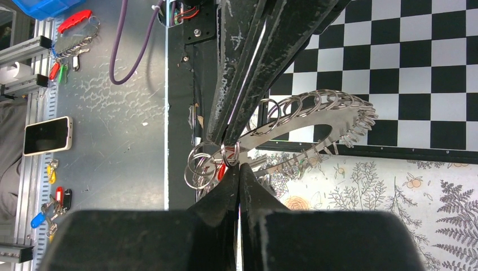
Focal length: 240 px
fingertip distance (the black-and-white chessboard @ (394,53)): 12.0in
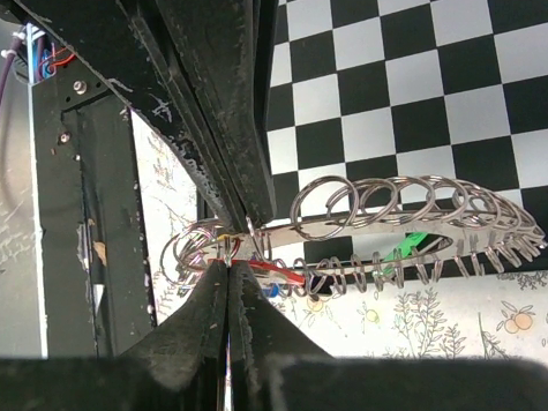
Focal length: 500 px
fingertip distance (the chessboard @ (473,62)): 10.7in
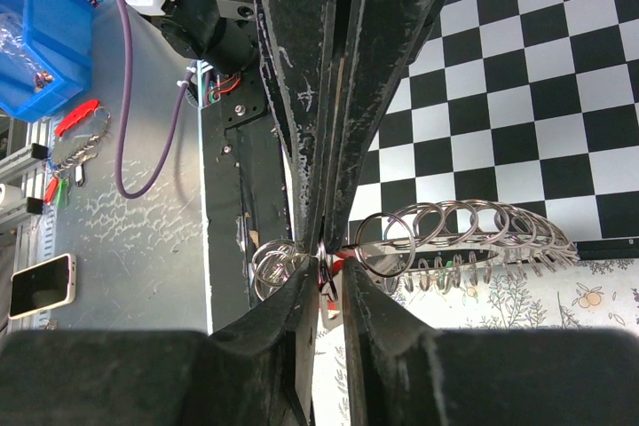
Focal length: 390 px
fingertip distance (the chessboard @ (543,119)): 10.8in
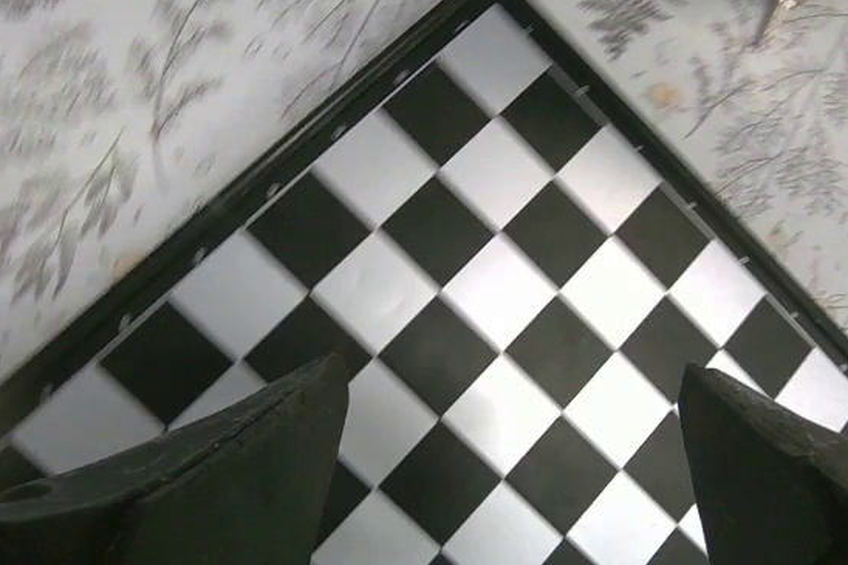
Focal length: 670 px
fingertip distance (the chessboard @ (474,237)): 5.3in
